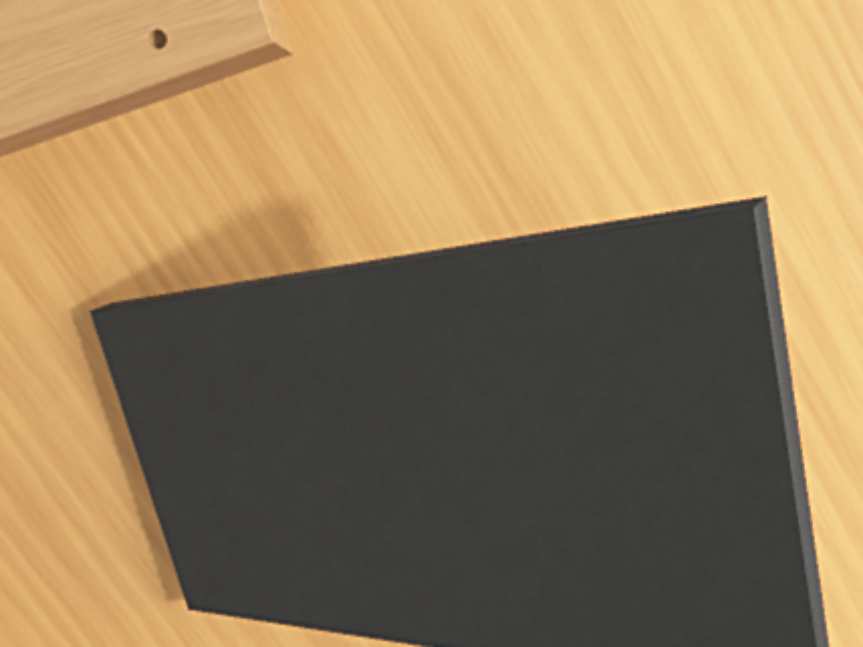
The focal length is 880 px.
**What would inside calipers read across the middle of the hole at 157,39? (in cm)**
0.5

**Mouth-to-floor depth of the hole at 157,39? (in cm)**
0.4

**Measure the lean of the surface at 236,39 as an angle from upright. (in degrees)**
89

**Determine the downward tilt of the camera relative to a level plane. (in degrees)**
78

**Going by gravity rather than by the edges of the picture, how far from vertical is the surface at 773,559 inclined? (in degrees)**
60

